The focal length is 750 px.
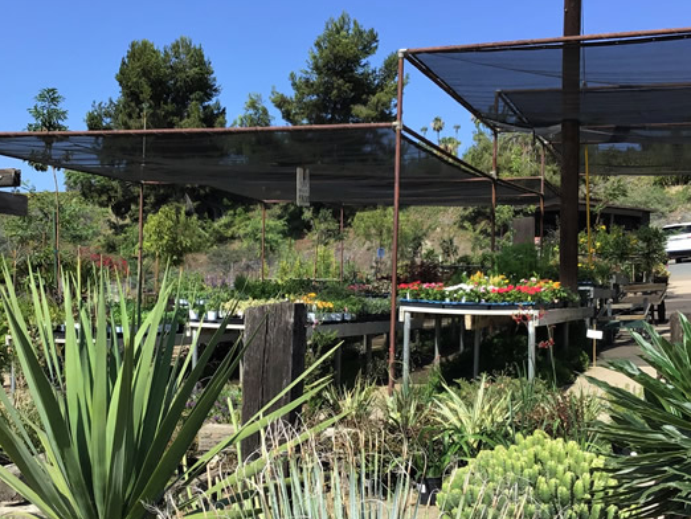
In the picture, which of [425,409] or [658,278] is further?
[658,278]

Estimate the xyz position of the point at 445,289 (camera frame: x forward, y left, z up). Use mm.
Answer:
(8258, -1076, -328)

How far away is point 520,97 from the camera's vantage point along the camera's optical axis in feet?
27.3

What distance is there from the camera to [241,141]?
7.93 meters

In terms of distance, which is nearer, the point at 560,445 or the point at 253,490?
the point at 253,490

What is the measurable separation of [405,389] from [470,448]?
2.59 ft

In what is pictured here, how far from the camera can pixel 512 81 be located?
7.62 meters

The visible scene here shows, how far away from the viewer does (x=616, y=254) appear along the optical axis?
47.6ft

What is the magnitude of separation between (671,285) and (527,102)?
12.3 m

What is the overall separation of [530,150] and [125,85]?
19673mm

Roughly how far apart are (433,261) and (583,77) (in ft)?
27.7

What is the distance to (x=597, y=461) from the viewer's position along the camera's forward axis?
9.45ft

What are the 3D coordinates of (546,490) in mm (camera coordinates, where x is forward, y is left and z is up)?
(2674, -705, -816)

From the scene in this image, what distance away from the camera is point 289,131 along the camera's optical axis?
6.87 m

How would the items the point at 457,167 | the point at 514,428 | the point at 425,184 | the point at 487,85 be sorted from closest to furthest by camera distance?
the point at 514,428 < the point at 487,85 < the point at 457,167 < the point at 425,184

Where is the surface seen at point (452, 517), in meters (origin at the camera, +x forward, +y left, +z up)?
(2.71, -0.38, -0.93)

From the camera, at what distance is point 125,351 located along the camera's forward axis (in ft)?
5.65

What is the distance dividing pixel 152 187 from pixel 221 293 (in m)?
19.4

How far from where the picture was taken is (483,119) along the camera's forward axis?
9537 millimetres

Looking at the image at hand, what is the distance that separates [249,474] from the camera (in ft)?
6.66

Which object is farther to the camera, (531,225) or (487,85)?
(531,225)

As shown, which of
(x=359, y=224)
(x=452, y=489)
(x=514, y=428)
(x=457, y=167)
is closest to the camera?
(x=452, y=489)

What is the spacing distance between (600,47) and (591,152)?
250 inches
